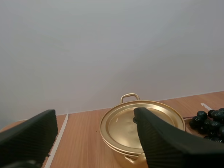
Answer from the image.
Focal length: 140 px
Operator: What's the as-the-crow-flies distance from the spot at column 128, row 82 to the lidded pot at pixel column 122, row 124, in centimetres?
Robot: 21.1 centimetres
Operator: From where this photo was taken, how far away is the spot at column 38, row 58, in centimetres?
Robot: 44.1 centimetres
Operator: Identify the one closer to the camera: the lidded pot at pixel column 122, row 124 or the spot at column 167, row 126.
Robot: the spot at column 167, row 126
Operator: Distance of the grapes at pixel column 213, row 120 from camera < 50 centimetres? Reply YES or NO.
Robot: YES
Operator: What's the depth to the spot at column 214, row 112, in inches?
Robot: 11.7 inches
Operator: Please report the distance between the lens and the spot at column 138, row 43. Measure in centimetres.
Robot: 44.3 centimetres
